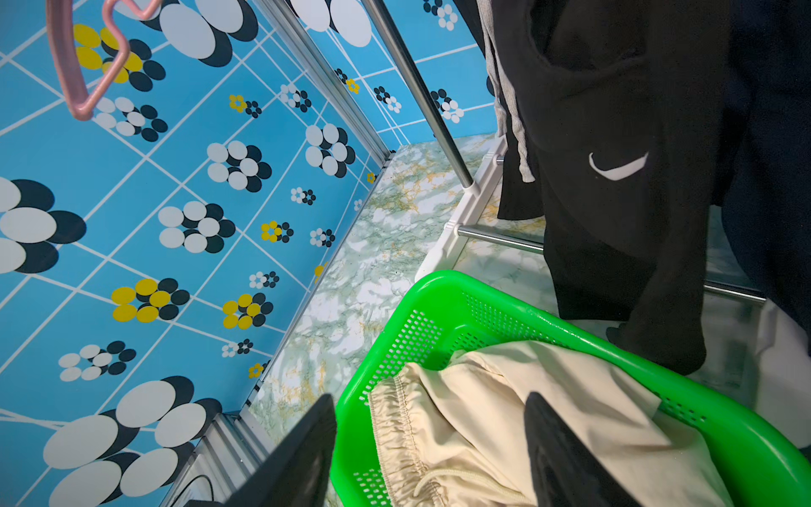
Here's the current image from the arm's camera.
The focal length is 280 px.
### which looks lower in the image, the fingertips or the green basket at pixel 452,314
The fingertips are lower in the image.

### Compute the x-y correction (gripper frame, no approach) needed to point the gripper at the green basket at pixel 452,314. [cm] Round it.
The gripper should go 4 cm to the right and 18 cm down.

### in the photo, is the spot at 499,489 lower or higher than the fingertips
In the photo, the spot at 499,489 appears lower than the fingertips.

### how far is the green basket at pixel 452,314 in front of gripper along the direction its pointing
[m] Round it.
That'd be 0.27 m.

